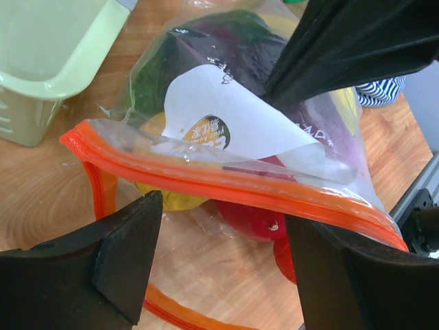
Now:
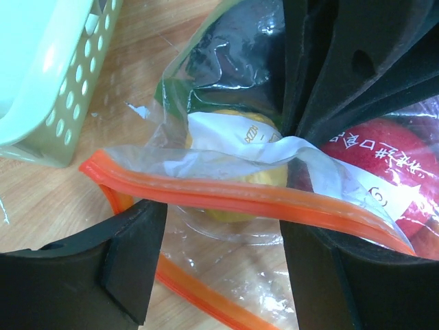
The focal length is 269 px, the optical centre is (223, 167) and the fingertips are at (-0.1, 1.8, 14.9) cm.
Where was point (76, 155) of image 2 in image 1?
[45, 137]
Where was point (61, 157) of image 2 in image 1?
[35, 134]
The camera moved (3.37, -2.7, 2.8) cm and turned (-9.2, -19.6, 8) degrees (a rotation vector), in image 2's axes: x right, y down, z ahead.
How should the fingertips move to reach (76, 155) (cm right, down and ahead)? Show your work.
In image 1: (45, 137)
Lens distortion: small
With the camera's turn undone = (45, 137) rotated by (9.2, 19.6, -8) degrees = (149, 116)
Disparity in x = 149 - 76 = 73 px
Pixels from centre = 149 - 223 = -74 px
Depth = (focal length * move right - pixels from centre * move ahead) / disparity = (269 * 3.37 - (-74) * 2.8) / 73 = (906.53 - (-207.2)) / 73 = 1113.73 / 73 = 15.3 cm
Right of the camera = (x - centre x) * depth / focal length = (76 - 223) * 15.3 / 269 = -8.4 cm
Down from the camera = (y - centre y) * depth / focal length = (155 - 167) * 15.3 / 269 = -0.7 cm
From the fingertips = (right, down, depth) - fingertips = (-8.4, -0.7, 15.3) - (-0.1, 1.8, 14.9) = (-8.3, -2.5, 0.4) cm
Would the fingertips close on that exact spot? no
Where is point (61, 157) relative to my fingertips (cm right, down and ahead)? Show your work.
In image 1: (35, 134)
Lens distortion: small
With the camera's turn undone = (35, 134) rotated by (9.2, 19.6, -8) degrees = (141, 115)
Disparity in x = 141 - 61 = 80 px
Pixels from centre = 141 - 223 = -82 px
Depth = (focal length * move right - pixels from centre * move ahead) / disparity = (269 * 3.37 - (-82) * 2.8) / 80 = (906.53 - (-229.6)) / 80 = 1136.13 / 80 = 14.2 cm
Right of the camera ~ -8.7 cm
Down from the camera ~ -0.6 cm
From the fingertips = (right, down, depth) - fingertips = (-8.7, -0.6, 14.2) - (-0.1, 1.8, 14.9) = (-8.6, -2.4, -0.7) cm
Would the fingertips close on that exact spot? no
